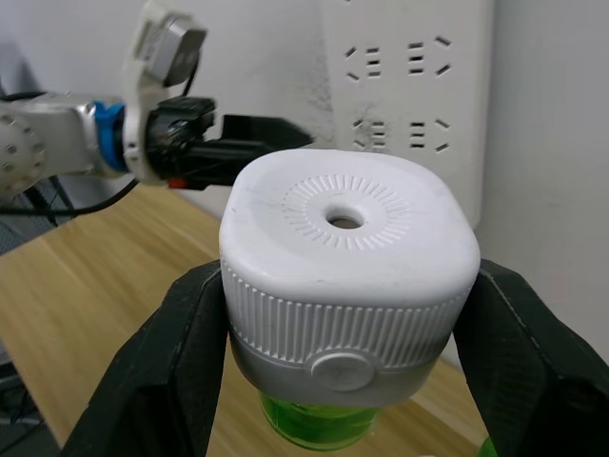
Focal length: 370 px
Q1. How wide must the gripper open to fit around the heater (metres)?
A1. approximately 0.051 meters

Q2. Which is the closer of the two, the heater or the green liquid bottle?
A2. the heater

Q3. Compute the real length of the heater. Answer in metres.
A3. approximately 0.083 meters

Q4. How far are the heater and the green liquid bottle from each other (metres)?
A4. approximately 0.056 meters

